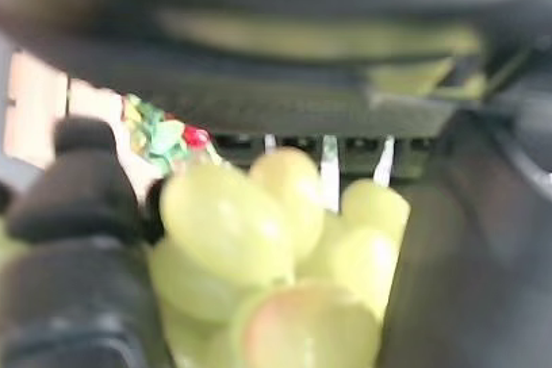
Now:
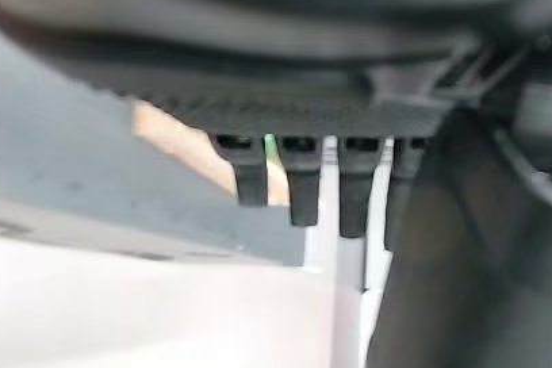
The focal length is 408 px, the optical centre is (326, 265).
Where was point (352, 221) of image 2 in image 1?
on the gripper
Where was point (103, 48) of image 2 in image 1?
on the gripper
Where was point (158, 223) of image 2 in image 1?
hidden
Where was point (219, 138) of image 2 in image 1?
on the gripper
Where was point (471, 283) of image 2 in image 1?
on the gripper
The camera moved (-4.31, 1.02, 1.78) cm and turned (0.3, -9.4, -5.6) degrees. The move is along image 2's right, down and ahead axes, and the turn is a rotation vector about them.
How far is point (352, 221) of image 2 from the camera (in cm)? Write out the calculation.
In image 1: it moves with the camera, so can't triangulate
Depth ≈ 14.2 cm
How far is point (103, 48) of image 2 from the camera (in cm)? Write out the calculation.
In image 1: it moves with the camera, so can't triangulate
Depth ≈ 4.9 cm
